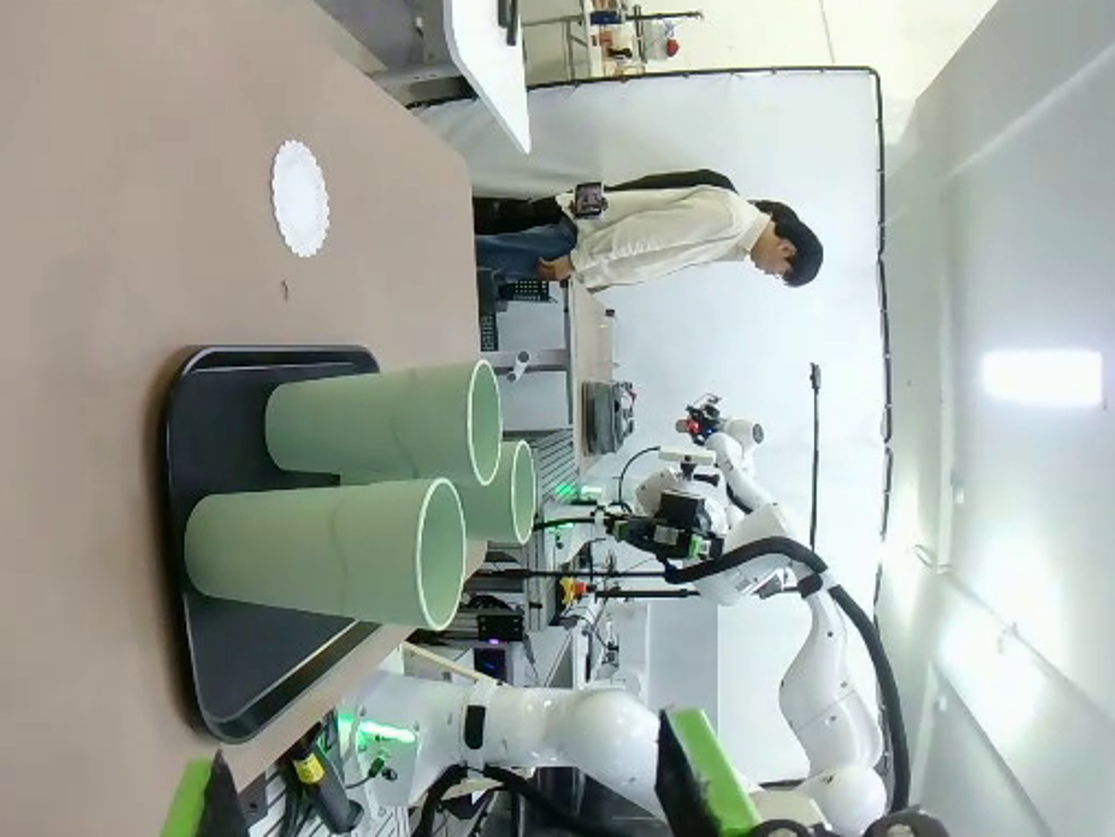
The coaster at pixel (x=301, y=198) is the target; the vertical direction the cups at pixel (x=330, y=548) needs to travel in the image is up.
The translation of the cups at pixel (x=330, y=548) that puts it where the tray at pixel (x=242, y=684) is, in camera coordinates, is 85 mm to the left, 114 mm down and 119 mm forward.
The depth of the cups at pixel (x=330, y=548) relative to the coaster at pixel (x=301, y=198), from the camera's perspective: closer.
